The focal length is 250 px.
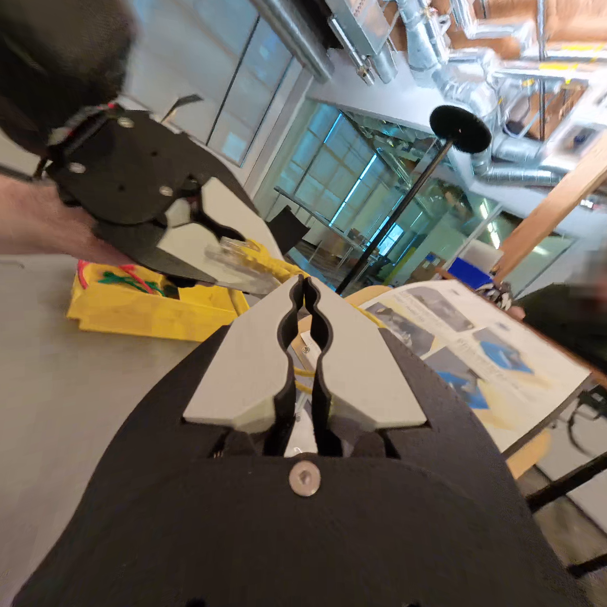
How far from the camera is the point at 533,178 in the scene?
110.72 inches

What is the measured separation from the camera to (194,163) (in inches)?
6.71

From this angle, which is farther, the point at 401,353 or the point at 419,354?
the point at 419,354

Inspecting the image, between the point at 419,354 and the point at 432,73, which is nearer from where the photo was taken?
the point at 419,354

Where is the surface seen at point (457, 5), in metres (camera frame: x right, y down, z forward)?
(1.313, -2.533, 2.164)

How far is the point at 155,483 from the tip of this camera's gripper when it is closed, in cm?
11.7

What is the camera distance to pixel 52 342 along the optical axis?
1.230 feet

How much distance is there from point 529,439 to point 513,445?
22 millimetres

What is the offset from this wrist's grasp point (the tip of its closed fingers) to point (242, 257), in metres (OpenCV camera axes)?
(-0.040, -0.015, 0.012)

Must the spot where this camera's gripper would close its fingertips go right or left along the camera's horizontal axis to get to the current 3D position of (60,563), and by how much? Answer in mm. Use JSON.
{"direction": "left", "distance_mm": 41}

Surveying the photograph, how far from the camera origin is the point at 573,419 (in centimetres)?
247.1

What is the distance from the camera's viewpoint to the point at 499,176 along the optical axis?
3.04 meters

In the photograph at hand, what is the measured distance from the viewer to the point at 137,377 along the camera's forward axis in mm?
406

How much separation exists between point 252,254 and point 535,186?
4.43 metres

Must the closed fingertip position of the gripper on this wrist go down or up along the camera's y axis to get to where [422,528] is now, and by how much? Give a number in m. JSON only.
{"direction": "down", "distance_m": 0.053}

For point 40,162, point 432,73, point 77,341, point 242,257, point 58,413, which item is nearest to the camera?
point 242,257

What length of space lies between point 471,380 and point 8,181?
526mm

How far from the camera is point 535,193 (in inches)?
124.09

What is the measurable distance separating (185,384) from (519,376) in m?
0.47

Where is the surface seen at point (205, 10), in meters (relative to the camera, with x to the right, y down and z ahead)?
(-1.378, -4.103, 3.563)

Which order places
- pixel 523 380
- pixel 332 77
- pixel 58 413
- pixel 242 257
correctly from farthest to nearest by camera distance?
pixel 332 77 → pixel 523 380 → pixel 58 413 → pixel 242 257

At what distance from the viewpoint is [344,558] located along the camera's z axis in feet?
0.13

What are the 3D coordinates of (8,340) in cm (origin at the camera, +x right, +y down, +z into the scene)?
(-39.9, 5.0, 34.4)

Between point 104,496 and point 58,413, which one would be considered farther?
point 58,413

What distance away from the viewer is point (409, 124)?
10.173 ft

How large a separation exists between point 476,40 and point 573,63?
889 mm

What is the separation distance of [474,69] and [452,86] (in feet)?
0.66
